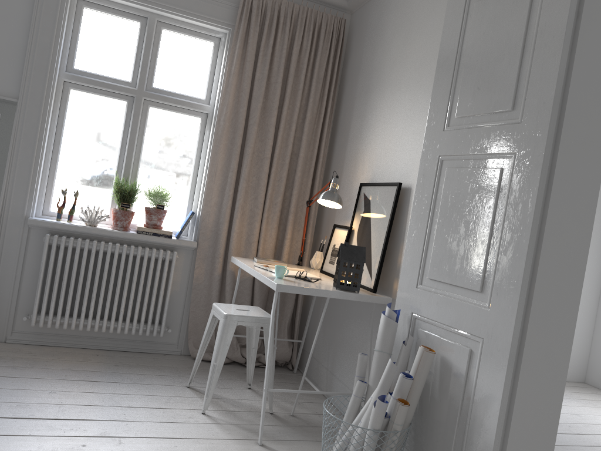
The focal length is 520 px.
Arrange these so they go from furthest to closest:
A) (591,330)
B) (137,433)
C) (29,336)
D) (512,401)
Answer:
(591,330) > (29,336) > (137,433) > (512,401)

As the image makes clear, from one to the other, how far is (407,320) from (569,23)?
4.43 feet

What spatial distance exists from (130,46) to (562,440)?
387 cm

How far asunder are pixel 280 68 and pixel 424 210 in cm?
186

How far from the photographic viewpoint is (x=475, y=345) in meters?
2.03

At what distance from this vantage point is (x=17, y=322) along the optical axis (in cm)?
340

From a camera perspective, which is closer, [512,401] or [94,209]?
[512,401]

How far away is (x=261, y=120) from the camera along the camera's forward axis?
148 inches

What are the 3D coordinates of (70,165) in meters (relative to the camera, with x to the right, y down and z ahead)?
(-1.57, -0.39, 3.56)

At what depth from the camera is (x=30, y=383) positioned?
2.78 meters

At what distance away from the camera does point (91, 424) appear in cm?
242

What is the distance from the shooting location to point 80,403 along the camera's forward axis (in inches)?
104

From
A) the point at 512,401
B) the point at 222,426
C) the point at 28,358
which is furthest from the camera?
the point at 28,358

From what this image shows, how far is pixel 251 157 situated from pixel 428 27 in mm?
1462

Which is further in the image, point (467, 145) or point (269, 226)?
point (269, 226)

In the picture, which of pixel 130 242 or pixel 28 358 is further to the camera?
pixel 130 242

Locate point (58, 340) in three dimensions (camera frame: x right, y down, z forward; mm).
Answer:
(-1611, 781, 3472)

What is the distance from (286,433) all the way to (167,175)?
2.00m

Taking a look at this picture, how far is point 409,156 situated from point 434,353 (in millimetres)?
1159

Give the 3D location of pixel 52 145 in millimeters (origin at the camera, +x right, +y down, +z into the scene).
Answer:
(-1653, -522, 3470)

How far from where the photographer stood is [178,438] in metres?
2.43

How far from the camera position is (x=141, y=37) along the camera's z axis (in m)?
3.63

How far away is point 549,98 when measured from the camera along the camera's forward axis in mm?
1885
